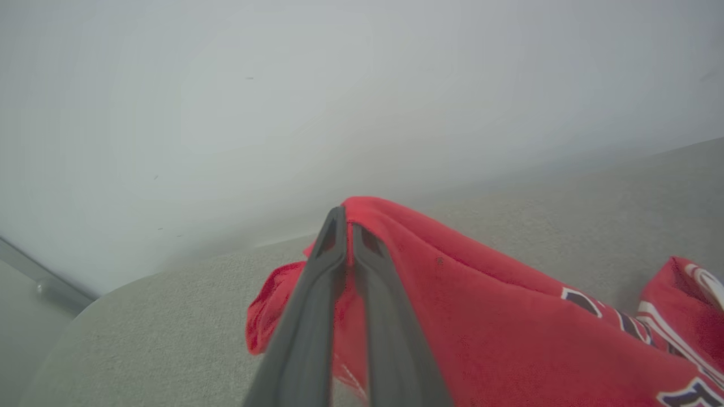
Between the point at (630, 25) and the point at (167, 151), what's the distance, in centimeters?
73.3 cm
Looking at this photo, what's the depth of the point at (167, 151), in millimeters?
433 mm
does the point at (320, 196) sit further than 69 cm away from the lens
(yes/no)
no
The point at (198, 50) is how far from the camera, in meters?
0.350 m
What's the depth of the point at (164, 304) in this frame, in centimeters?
30.9 cm
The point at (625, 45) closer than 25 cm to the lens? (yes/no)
no
